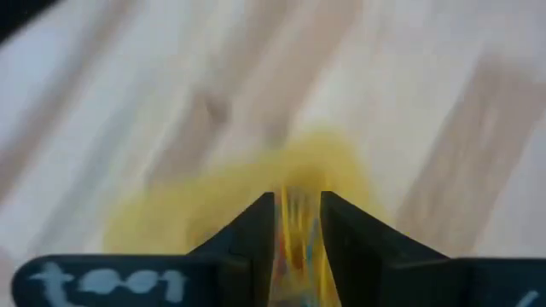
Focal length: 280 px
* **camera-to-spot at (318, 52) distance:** 20.0 centimetres
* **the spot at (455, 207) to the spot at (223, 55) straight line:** 19.1 centimetres
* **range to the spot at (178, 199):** 19.9 centimetres
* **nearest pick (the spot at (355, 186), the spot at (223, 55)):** the spot at (355, 186)
